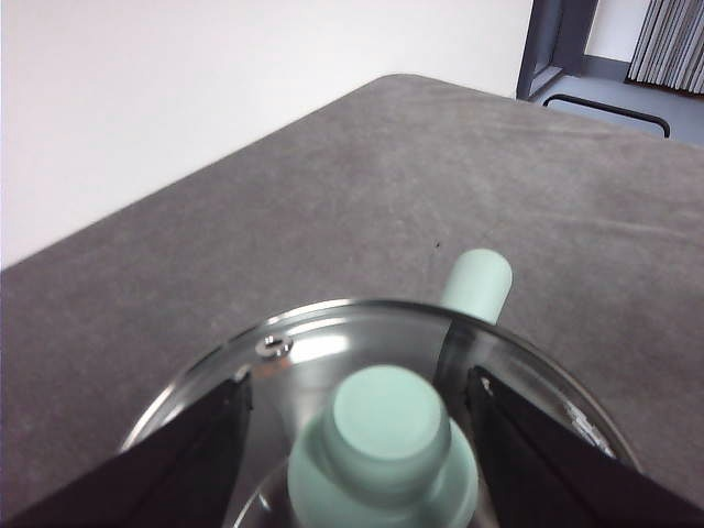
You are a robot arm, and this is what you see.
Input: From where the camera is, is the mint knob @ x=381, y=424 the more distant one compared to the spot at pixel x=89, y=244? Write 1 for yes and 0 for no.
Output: 0
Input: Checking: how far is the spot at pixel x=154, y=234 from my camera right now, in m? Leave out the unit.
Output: 0.480
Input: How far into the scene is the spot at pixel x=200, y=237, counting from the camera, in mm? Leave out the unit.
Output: 477
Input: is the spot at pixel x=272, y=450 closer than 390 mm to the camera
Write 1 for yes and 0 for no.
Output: 1
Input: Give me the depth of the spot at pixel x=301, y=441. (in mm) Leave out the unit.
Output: 135
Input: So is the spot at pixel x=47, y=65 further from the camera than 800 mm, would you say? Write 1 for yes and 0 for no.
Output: 0
